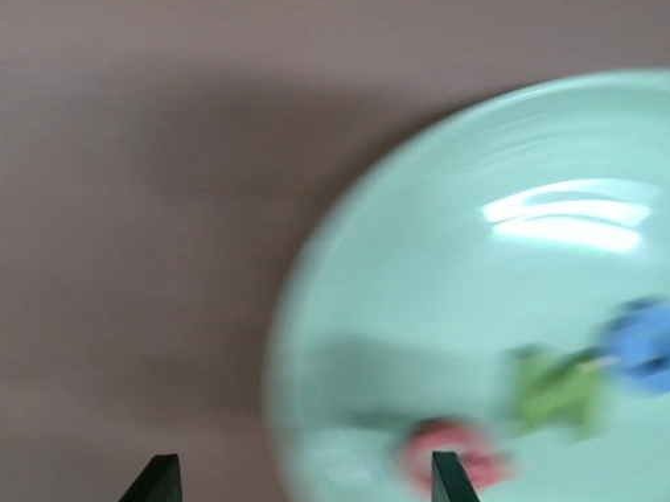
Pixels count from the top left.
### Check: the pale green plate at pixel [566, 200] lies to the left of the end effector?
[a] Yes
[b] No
b

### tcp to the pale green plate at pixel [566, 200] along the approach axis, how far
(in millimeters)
14 millimeters

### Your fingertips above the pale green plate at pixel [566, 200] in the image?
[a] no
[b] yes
a

